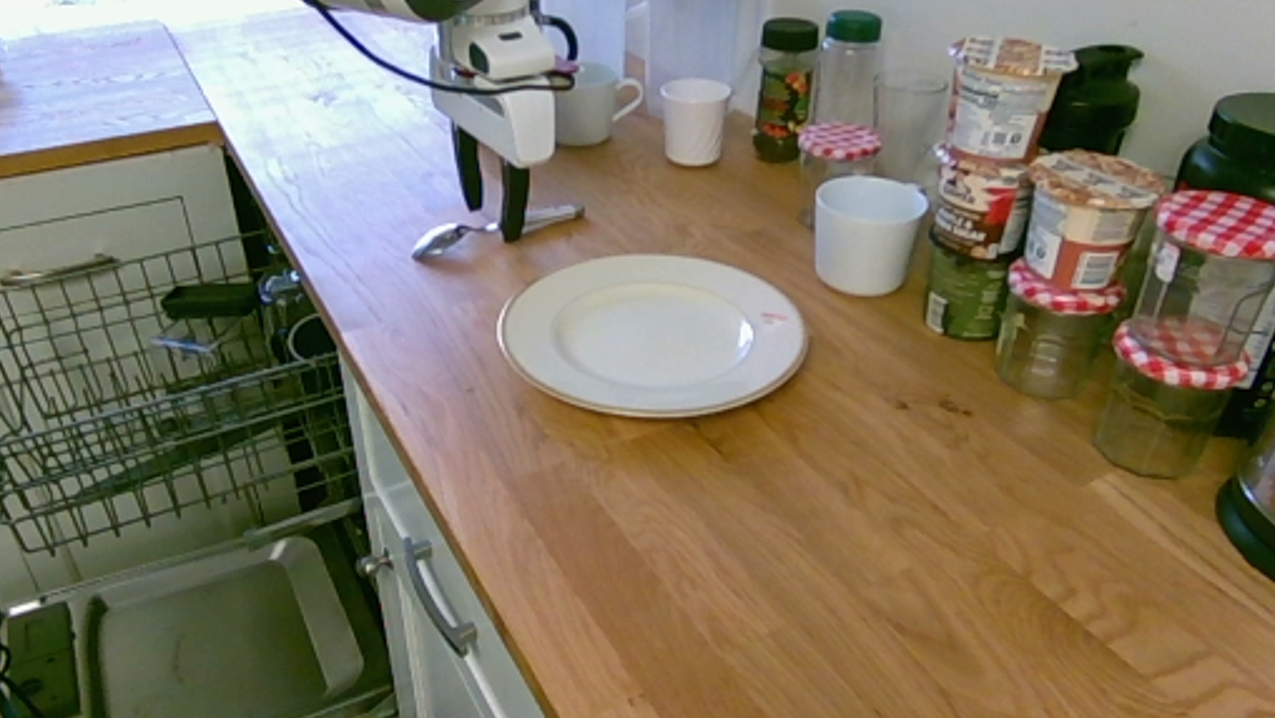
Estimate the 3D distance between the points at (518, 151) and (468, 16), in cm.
12.5
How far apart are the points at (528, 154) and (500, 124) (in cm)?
4.1
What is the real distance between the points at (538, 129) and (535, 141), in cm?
1.1
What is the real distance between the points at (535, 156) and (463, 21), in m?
0.133
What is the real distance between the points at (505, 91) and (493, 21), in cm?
6.7
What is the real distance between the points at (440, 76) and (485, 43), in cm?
14.6
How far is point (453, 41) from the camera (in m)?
0.865
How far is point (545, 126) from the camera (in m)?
0.867
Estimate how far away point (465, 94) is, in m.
0.933
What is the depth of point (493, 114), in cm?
88.9
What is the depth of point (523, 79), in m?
0.856
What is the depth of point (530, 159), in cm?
87.3
